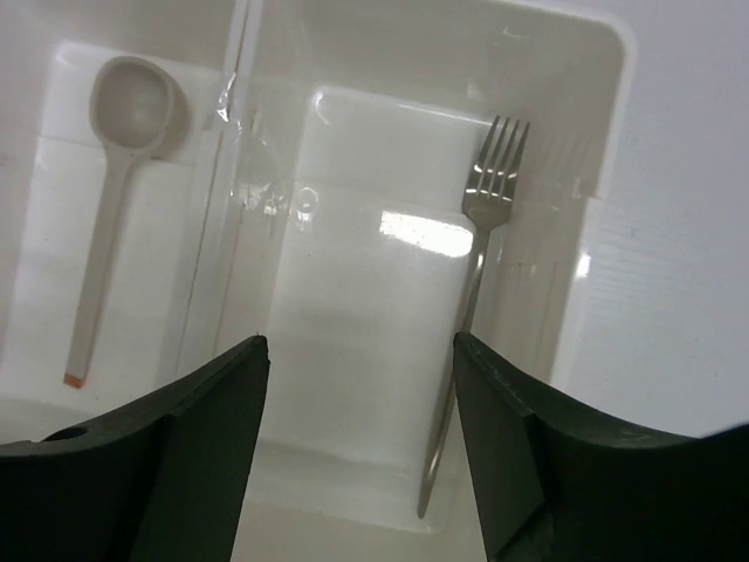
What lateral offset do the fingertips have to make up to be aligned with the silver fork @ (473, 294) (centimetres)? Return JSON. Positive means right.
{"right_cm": 5.9}
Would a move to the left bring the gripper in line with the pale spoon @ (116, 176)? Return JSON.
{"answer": true}
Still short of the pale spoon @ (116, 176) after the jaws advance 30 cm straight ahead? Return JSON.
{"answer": false}
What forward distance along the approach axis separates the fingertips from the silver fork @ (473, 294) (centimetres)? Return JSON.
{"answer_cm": 7.8}
